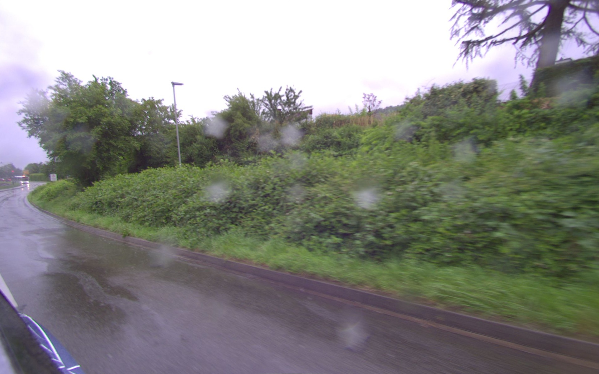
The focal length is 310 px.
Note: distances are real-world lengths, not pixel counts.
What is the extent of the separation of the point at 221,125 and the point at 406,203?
49.9ft

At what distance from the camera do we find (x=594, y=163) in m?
4.20

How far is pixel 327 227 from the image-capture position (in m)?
6.10

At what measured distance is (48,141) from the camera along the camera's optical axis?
22023 mm

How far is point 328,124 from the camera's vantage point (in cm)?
1835

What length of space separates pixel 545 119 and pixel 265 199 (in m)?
9.83

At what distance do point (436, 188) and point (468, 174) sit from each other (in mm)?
732

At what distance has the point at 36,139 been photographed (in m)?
22.4

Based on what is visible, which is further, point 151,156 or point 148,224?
point 151,156

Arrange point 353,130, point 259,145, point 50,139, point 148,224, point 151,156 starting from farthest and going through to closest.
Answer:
point 151,156
point 50,139
point 259,145
point 353,130
point 148,224

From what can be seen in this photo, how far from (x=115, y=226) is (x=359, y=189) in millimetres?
8578

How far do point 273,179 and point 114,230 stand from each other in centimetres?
602

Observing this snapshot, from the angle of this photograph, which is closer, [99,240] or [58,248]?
[58,248]

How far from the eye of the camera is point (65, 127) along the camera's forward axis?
2101cm

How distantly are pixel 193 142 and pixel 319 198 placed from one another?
57.1 feet

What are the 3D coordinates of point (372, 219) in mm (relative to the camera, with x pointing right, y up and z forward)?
(1299, -545, 5233)

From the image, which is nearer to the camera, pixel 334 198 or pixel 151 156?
pixel 334 198

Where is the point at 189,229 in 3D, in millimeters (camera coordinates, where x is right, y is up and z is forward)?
(-2749, -1116, 8147)

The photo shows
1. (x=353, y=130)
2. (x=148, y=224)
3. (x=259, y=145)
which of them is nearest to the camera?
(x=148, y=224)

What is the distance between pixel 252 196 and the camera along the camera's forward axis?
7922 mm

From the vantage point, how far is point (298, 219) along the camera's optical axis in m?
5.87

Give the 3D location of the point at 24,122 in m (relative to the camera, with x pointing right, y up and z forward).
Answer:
(-19.77, 4.53, 22.76)

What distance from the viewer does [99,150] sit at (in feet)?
71.2
